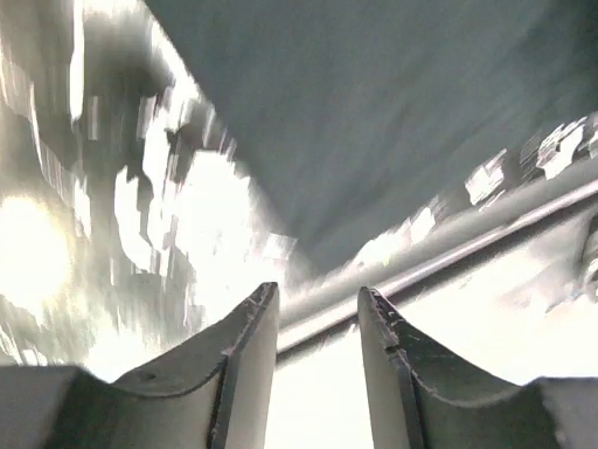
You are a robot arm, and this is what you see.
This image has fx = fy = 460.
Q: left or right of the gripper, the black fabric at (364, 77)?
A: Right.
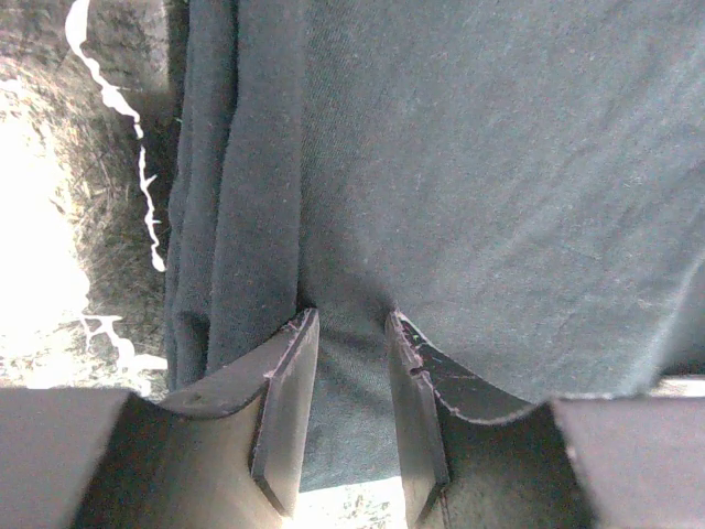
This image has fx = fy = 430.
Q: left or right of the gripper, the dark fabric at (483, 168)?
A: Right.
